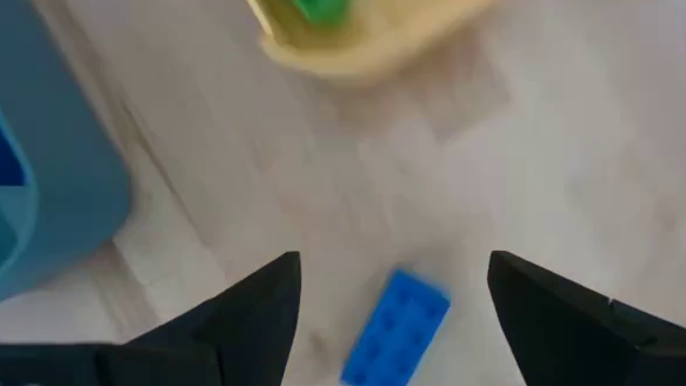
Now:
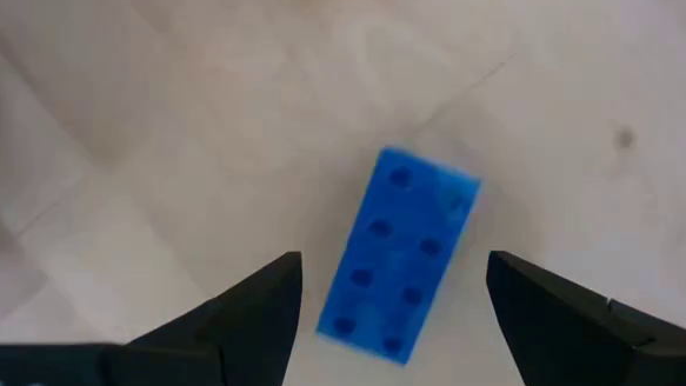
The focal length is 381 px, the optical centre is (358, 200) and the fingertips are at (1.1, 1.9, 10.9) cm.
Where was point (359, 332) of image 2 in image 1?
[368, 383]
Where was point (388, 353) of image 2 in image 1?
out of view
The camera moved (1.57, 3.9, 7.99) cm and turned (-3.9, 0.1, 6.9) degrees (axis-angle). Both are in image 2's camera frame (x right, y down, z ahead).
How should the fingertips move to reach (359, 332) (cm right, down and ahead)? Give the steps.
Same point in image 1: (368, 383)
Lens distortion: small
Without the rotation = (368, 383) rotated by (3.9, -0.1, -6.9) degrees = (387, 350)
Disparity in x = 387 − 359 = 28 px
Pixels from centre = 387 − 358 = 29 px
Depth = (focal length × move right − pixels from centre × move ahead) / disparity = (381 × 1.57 − 29 × 7.99) / 28 = (598.17 − 231.71) / 28 = 366.46 / 28 = 13.1 cm
Right of the camera = (x − centre x) × depth / focal length = (359 − 358) × 13.1 / 381 = 0.0 cm
Down from the camera = (y − centre y) × depth / focal length = (332 − 200) × 13.1 / 381 = 4.5 cm
Offset = (right, down, depth) − fingertips = (0.0, 4.5, 13.1) − (1.1, 1.9, 10.9) = (-1.1, 2.6, 2.2) cm
Between the fingers? no
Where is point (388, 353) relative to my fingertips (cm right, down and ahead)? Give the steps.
Same point in image 1: out of view, so can't triangulate
Depth by eye ≈ 12.2 cm
Right of the camera = (x − centre x) × depth / focal length = (388 − 358) × 12.2 / 381 = 1.0 cm
Down from the camera = (y − centre y) × depth / focal length = (353 − 200) × 12.2 / 381 = 4.9 cm
Offset = (right, down, depth) − fingertips = (1.0, 4.9, 12.2) − (1.1, 1.9, 10.9) = (-0.1, 3.0, 1.3) cm
Between the fingers? no
